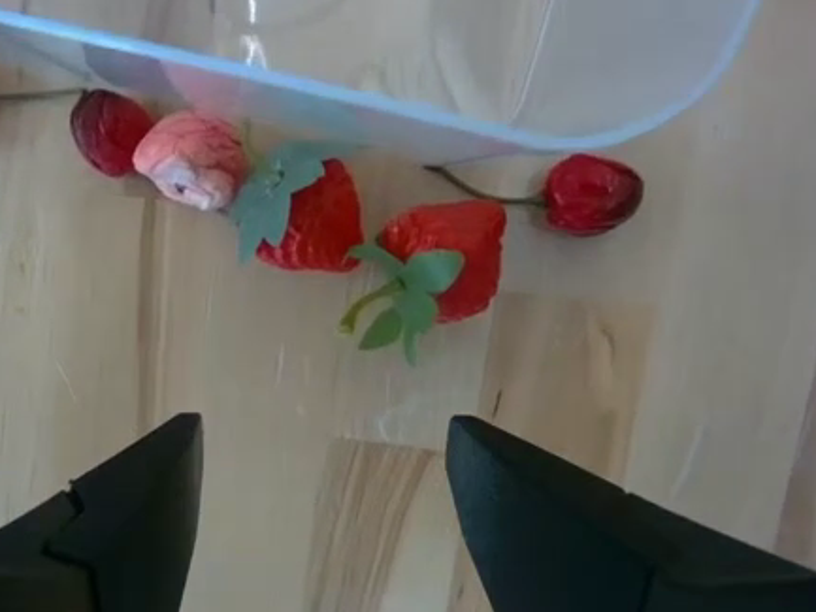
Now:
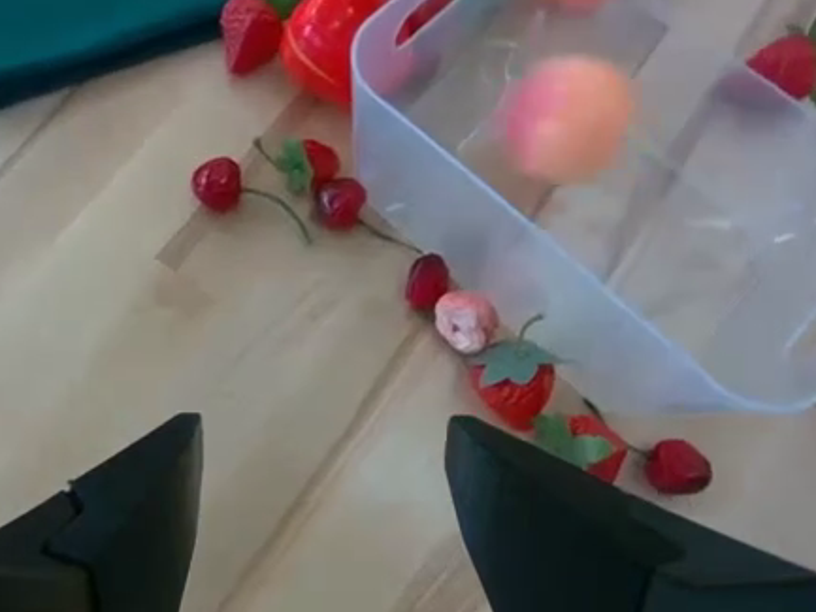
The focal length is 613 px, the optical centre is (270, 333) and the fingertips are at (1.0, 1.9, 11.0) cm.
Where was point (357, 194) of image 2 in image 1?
out of view
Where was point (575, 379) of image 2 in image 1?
[394, 145]
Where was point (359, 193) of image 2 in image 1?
out of view
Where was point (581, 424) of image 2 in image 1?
[411, 232]
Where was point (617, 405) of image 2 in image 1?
[466, 154]
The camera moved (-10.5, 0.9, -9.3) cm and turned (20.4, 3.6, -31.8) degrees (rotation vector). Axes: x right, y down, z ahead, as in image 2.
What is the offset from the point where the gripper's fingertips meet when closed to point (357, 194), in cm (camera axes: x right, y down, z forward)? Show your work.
Same point in image 1: out of view, so can't triangulate
Estimated depth: about 27.8 cm
Right of the camera = (x - centre x) * depth / focal length = (357 - 270) * 27.8 / 613 = 3.9 cm
Down from the camera = (y - centre y) * depth / focal length = (194 - 333) * 27.8 / 613 = -6.3 cm
From the fingertips = (right, down, depth) - fingertips = (3.9, -6.3, 27.8) - (1.0, 1.9, 11.0) = (2.9, -8.2, 16.8) cm
Would the fingertips close on that exact spot? no
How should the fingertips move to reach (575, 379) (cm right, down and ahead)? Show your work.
Same point in image 1: (394, 145)
Lens distortion: small
Corrected for the turn = (394, 145) rotated by (-20.4, -3.6, 31.8) degrees = (372, 438)
Parallax in x = 372 - 575 = -203 px
Pixels from centre = 372 - 270 = 102 px
Depth = (focal length * move right - pixels from centre * move ahead) / parallax = (613 * (-10.5) - 102 * (-9.3)) / (-203) = (-6436.5 - (-948.6)) / (-203) = -5487.9 / (-203) = 27.0 cm
Right of the camera = (x - centre x) * depth / focal length = (575 - 270) * 27.0 / 613 = 13.4 cm
Down from the camera = (y - centre y) * depth / focal length = (379 - 333) * 27.0 / 613 = 2.0 cm
From the fingertips = (right, down, depth) - fingertips = (13.4, 2.0, 27.0) - (1.0, 1.9, 11.0) = (12.4, 0.1, 16.0) cm
Would the fingertips close on that exact spot? no
